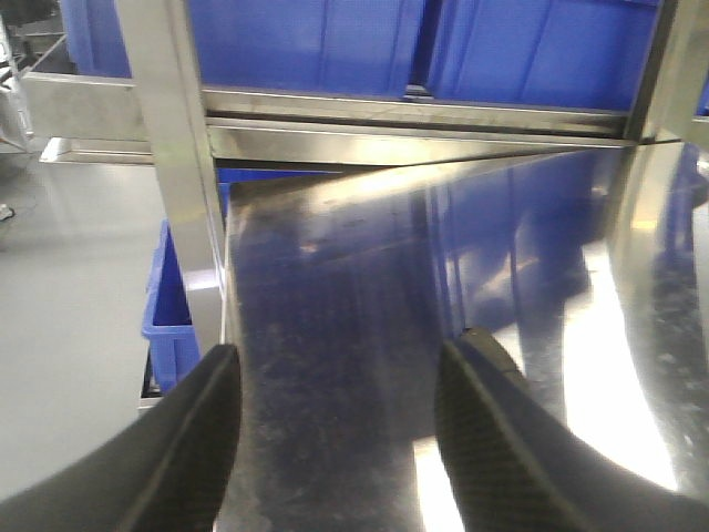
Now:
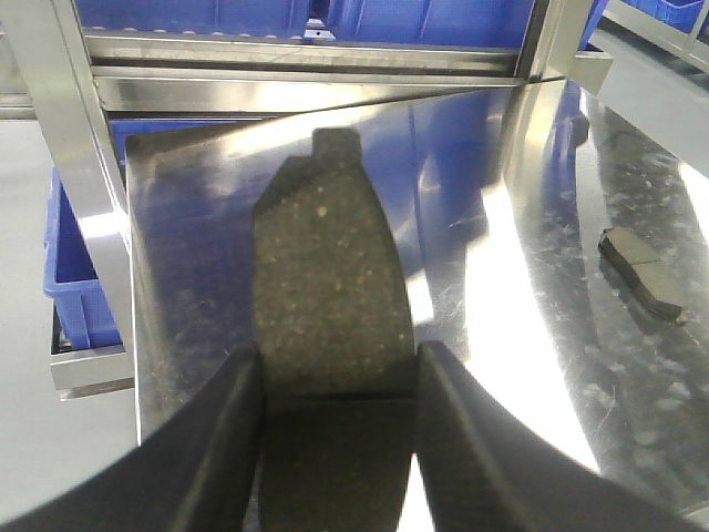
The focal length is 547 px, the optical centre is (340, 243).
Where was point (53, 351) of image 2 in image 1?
[143, 396]
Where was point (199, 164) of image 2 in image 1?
[296, 209]
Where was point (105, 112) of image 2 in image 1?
[214, 159]
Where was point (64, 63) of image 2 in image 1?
[183, 112]
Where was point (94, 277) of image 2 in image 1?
[189, 324]
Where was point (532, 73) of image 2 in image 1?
[644, 135]
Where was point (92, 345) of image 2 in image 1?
hidden
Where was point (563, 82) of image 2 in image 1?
[680, 145]
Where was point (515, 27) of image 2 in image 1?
[624, 89]
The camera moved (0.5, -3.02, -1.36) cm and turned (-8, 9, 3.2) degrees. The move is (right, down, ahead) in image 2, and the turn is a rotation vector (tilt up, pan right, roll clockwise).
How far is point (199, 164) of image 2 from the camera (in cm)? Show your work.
Same point in image 1: (296, 209)
Lens distortion: small
With the camera's turn undone = (296, 209) rotated by (8, -9, -3.2) degrees = (202, 134)
Disparity in y = 134 - 164 = -30 px
Pixels from centre = 134 - 243 = -109 px
Depth = (focal length × move down - pixels from centre × move ahead) / disparity = (547 × (-3.02) - (-109) × (-1.36)) / (-30) = (-1651.94 - 148.24) / (-30) = -1800.18 / (-30) = 60.0 cm
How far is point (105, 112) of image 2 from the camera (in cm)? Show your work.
Same point in image 1: (214, 159)
Lens distortion: small
With the camera's turn undone = (214, 159) rotated by (8, -9, -3.2) degrees = (106, 82)
Disparity in y = 82 - 112 = -30 px
Pixels from centre = 82 - 243 = -161 px
Depth = (focal length × move down - pixels from centre × move ahead) / disparity = (547 × (-3.02) - (-161) × (-1.36)) / (-30) = (-1651.94 - 218.96) / (-30) = -1870.9 / (-30) = 62.4 cm
